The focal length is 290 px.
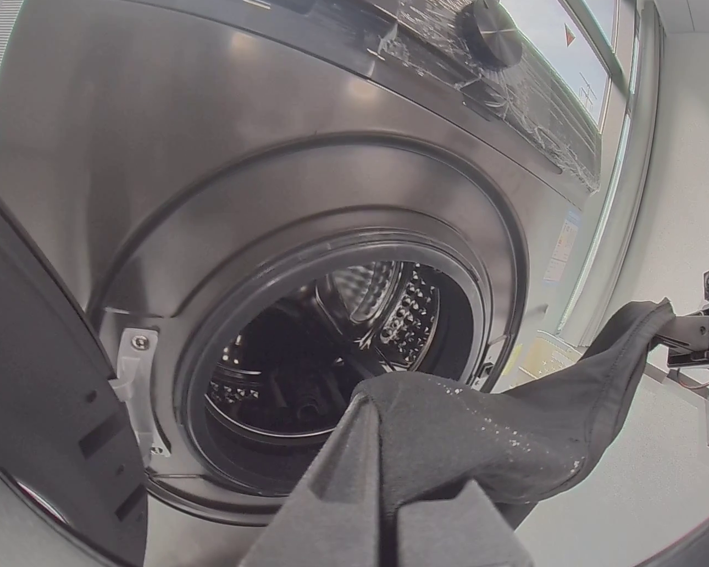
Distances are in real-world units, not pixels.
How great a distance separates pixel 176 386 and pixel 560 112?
425 mm

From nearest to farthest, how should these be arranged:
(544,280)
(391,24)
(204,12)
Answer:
(204,12) → (391,24) → (544,280)

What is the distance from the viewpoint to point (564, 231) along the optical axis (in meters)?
0.306

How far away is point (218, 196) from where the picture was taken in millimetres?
149

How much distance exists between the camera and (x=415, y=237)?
216 millimetres

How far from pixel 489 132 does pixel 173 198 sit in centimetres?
22.5

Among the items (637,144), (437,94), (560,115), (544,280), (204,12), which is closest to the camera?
(204,12)

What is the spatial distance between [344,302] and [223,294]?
0.429m

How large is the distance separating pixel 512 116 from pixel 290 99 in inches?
7.15

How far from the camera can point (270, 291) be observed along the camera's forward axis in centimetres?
18.3

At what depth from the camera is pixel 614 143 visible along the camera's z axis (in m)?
1.320

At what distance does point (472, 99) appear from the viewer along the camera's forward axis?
0.560 ft

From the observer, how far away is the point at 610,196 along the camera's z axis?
141.8cm

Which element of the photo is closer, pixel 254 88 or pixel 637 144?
pixel 254 88

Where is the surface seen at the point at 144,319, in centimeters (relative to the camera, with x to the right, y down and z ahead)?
(-13.3, 2.6, 16.0)

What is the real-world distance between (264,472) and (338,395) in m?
0.182

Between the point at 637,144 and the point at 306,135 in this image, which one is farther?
the point at 637,144

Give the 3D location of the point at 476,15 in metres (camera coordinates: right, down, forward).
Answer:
(0.081, -0.181, 0.130)

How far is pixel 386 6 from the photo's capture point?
0.115m

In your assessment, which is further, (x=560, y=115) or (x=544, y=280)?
(x=544, y=280)

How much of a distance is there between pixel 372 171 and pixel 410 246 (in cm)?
6.6

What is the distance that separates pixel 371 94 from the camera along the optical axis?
14.6 cm

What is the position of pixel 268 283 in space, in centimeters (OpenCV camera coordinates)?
(-5.5, 0.1, 18.0)
